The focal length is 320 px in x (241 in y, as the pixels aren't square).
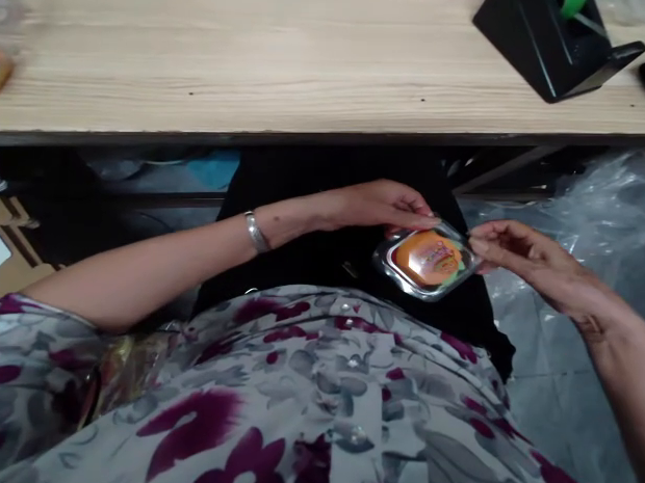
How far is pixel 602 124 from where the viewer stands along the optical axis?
0.859 feet

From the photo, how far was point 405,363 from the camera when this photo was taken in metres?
0.263

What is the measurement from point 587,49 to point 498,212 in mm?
622

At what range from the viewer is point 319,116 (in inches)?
10.32

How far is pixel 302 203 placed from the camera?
27.6cm

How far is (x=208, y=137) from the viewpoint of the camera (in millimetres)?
273

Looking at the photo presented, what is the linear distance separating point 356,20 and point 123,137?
0.267m

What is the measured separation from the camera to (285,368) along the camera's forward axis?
242 millimetres

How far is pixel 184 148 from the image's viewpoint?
0.918 metres

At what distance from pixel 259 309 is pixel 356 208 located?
0.521 ft

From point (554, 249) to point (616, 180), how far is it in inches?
28.45

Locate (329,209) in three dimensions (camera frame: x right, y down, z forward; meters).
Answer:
(0.006, -0.037, 0.273)

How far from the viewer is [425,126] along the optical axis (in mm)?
261

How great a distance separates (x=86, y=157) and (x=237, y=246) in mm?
756

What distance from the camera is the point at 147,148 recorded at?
0.852 metres

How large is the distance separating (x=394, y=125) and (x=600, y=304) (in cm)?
25.7

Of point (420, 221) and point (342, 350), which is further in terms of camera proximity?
point (420, 221)

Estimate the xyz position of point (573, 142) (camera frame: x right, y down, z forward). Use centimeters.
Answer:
(26.8, -13.8, 30.1)

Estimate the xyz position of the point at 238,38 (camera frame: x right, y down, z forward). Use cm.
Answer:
(-8.2, -25.3, 26.9)
